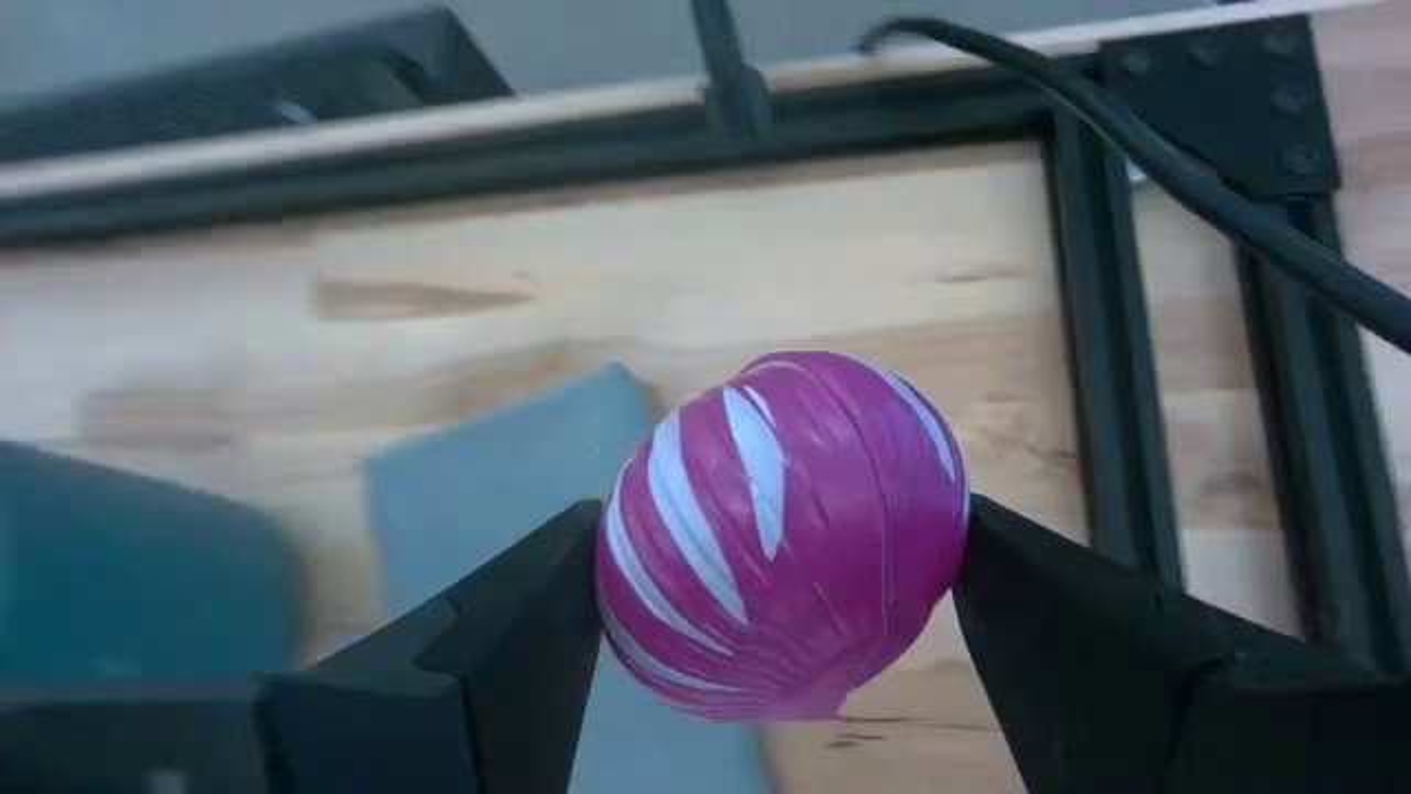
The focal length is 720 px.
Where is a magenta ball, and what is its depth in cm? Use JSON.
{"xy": [785, 537], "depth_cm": 8.0}
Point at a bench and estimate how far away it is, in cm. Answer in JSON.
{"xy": [660, 287], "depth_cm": 27.3}
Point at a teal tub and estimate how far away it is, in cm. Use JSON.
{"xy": [122, 585], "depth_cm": 19.4}
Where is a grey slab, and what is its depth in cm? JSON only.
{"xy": [477, 530], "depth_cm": 23.9}
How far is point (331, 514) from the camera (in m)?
0.283
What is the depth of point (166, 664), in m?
0.203
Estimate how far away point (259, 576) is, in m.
0.247
